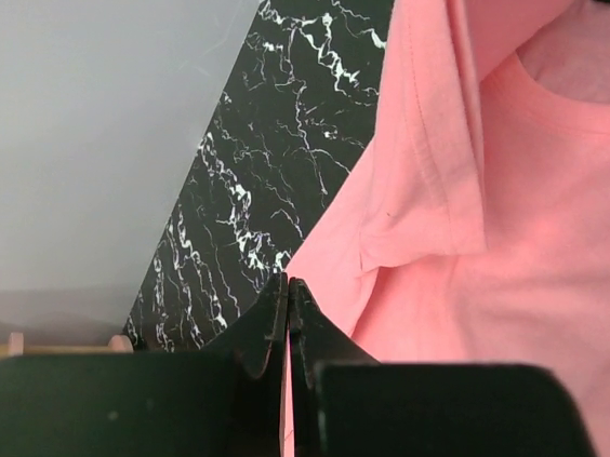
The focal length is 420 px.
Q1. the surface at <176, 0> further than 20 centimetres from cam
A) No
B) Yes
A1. B

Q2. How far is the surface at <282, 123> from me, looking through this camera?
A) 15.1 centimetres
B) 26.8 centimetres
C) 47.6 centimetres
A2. C

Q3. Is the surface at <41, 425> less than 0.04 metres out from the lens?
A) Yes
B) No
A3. A

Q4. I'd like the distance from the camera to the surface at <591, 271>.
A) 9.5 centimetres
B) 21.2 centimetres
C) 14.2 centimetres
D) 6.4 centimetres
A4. B

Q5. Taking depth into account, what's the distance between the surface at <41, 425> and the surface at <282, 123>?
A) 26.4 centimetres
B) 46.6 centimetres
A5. B

